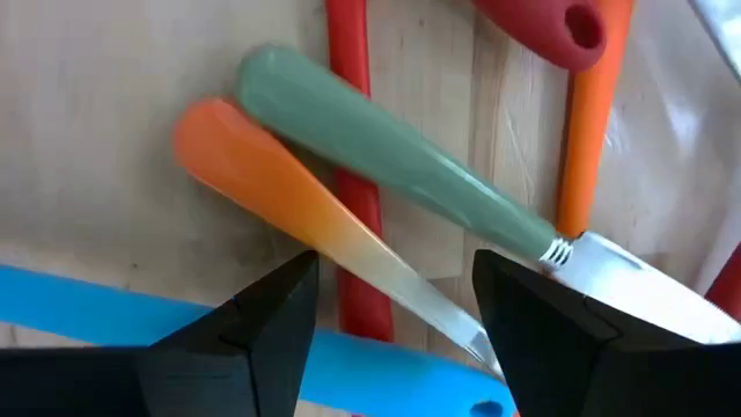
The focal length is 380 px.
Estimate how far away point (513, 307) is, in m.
0.083
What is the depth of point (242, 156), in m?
0.090
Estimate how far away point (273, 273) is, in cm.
8.8
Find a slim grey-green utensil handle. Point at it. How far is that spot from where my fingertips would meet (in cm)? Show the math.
Where the fingertips would meet: pixel (405, 270), depth: about 10.9 cm
Slim grey-green utensil handle: pixel (294, 97), depth: about 8.8 cm
Forward = object depth - fingertip depth = 8.8 - 10.9 = -2.1 cm
Right of the fingertips: about -2.8 cm
Down from the fingertips: about -4.4 cm
Total distance = sqrt(forward^2 + right^2 + down^2) = sqrt((-2.1)^2 + (-2.8)^2 + (-4.4)^2) = 5.6 cm
